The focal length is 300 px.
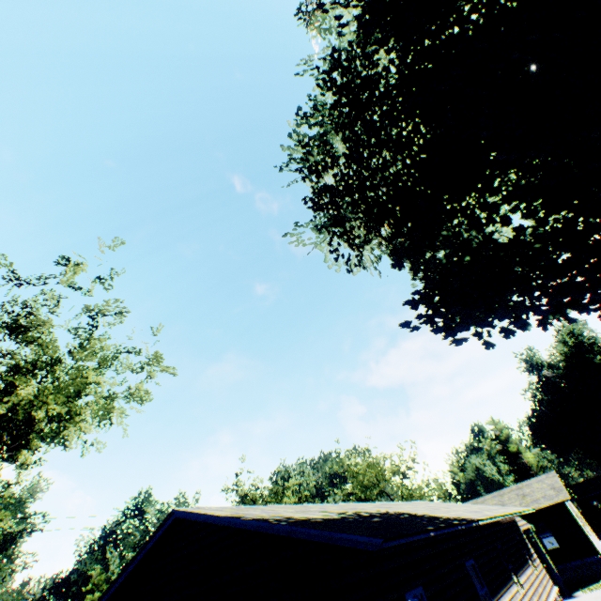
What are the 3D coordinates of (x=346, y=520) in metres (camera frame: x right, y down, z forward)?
(1.19, 5.65, 7.71)

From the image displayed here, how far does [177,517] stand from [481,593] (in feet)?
33.0

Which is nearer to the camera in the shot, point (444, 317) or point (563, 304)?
point (563, 304)

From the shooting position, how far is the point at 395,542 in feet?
18.6

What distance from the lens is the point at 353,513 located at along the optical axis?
9.95 m

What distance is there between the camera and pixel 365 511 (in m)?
10.9

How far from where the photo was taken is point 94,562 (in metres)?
59.8

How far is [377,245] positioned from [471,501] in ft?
100

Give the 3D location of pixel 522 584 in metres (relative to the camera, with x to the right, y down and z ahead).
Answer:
(9.76, 12.49, 13.21)

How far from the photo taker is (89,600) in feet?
168

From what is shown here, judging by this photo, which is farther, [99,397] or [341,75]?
[99,397]

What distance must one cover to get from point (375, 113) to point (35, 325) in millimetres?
17375

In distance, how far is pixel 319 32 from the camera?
17.0m

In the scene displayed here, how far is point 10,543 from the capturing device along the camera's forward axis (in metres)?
53.7

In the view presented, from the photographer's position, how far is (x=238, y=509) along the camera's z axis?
959cm

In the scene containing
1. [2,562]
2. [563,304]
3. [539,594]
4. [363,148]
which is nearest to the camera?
[563,304]

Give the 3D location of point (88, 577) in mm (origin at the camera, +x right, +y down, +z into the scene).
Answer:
(-42656, 55897, 60531)

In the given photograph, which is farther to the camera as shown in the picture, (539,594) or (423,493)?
(423,493)

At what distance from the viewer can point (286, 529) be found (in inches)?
255

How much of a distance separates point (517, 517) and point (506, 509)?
20.7 ft

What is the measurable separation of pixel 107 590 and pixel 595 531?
62.8 metres

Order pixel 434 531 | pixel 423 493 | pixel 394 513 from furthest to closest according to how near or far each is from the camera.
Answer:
pixel 423 493
pixel 394 513
pixel 434 531

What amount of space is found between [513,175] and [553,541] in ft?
121
